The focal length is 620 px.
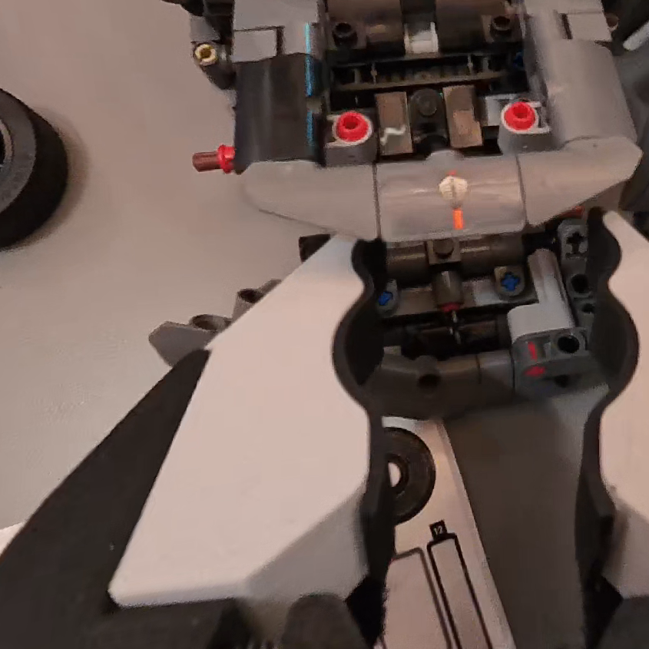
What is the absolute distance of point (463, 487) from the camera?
0.16 metres

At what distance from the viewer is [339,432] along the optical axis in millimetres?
82

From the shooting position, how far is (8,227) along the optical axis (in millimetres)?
184

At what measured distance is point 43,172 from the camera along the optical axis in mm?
182

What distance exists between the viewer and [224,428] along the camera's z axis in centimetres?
8.6

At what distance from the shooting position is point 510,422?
15.9cm
